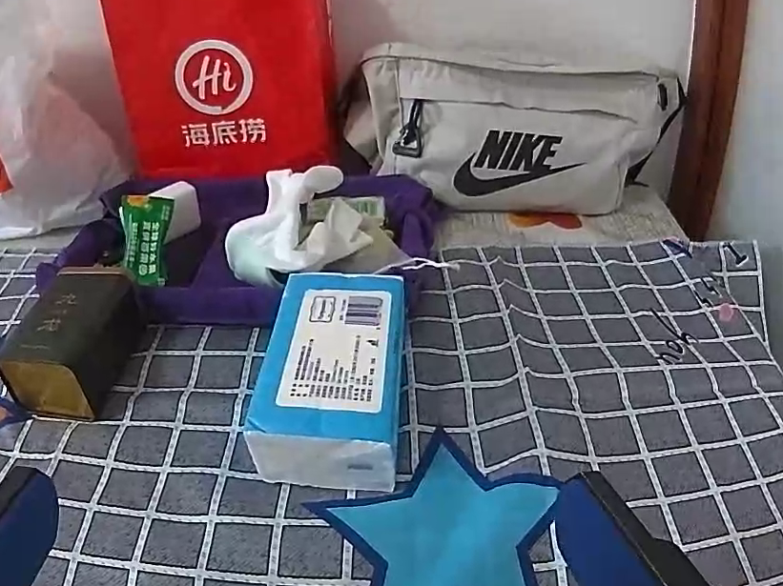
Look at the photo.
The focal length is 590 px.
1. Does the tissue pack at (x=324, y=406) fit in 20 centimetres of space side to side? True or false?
True.
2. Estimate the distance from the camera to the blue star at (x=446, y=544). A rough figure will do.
Roughly 32 centimetres from the viewpoint.
